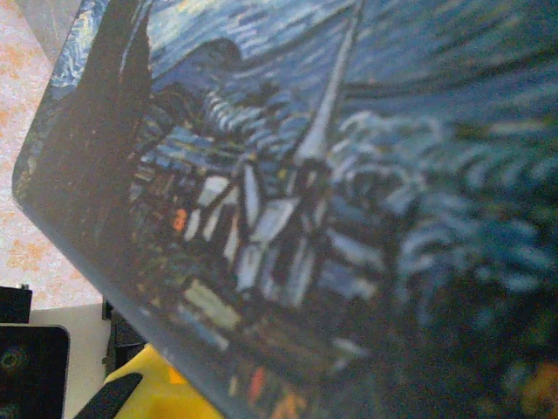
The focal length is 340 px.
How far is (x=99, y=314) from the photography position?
14.8 cm

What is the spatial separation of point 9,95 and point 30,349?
0.57m

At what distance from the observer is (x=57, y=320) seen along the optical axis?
0.14m

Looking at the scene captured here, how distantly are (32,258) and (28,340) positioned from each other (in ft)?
1.82

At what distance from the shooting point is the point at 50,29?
16.28 inches

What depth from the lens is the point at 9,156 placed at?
20.95 inches

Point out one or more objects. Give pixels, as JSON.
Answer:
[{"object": "dark blue box", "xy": [349, 175]}, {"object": "printed box", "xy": [349, 218]}]

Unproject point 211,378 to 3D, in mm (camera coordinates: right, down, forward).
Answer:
(-12, 30, 59)

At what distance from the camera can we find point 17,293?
126mm

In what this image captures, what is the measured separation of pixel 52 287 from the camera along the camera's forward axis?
0.59 m

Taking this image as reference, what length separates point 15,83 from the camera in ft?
1.73

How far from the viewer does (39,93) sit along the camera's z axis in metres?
0.55

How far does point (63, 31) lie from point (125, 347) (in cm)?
40.3

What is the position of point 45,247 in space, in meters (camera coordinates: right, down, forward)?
(-0.405, 0.070, 0.577)

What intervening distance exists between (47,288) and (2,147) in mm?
243
